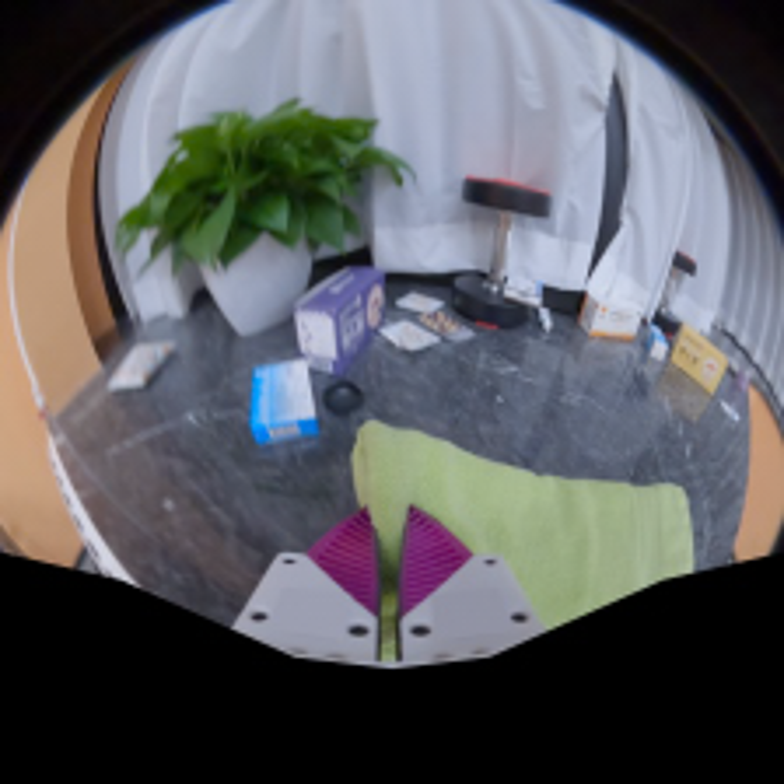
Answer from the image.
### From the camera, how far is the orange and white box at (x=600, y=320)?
52.4 centimetres

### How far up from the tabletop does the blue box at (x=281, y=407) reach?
2.6 centimetres

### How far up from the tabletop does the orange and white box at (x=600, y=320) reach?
6.8 centimetres

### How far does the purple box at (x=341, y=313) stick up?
9.4 centimetres

